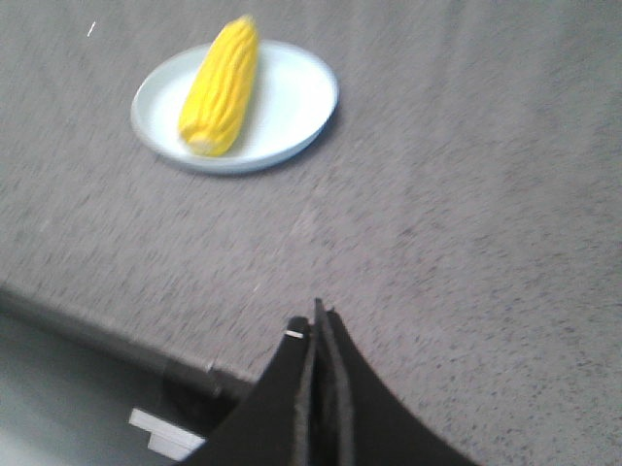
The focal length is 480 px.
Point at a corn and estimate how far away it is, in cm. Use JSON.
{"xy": [217, 102], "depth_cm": 39.8}
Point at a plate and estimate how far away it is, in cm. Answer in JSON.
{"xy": [294, 96], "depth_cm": 47.7}
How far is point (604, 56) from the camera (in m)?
0.53
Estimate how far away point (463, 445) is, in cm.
26.1
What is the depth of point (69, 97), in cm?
48.4
